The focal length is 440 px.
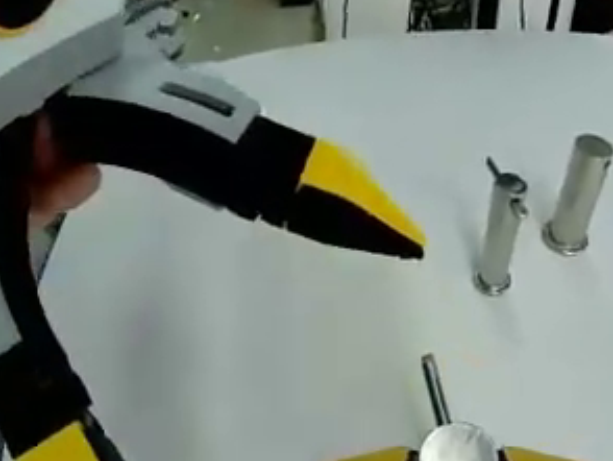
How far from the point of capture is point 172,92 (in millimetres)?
138

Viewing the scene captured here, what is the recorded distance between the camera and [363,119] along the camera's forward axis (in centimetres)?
32.2

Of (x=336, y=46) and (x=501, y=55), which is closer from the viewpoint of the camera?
(x=501, y=55)

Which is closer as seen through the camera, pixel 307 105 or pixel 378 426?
pixel 378 426

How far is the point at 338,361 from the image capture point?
18.5 centimetres

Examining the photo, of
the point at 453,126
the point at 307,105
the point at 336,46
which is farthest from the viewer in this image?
the point at 336,46

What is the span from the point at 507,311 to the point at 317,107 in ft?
0.746

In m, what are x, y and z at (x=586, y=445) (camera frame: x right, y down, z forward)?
(0.105, 0.086, 0.133)

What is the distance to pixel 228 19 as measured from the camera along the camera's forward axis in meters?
3.077

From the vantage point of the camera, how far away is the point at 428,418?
0.159 m

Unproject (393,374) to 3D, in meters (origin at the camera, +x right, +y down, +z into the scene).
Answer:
(0.035, 0.060, 0.176)

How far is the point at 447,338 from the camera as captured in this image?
18.3 centimetres

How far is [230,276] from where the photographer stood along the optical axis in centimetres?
23.2

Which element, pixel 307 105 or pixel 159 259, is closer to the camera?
pixel 159 259

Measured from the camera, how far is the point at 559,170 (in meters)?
0.251

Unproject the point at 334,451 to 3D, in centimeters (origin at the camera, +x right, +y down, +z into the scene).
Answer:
(0.7, 8.5, 15.7)

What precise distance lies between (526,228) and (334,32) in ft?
6.392

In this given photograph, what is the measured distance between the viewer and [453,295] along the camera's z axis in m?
0.199

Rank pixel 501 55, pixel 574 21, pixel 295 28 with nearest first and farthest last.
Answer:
1. pixel 501 55
2. pixel 574 21
3. pixel 295 28

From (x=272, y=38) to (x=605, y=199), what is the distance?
2683mm

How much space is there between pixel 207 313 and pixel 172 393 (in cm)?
4.5

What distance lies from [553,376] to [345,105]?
256mm

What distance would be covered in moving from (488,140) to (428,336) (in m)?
0.164
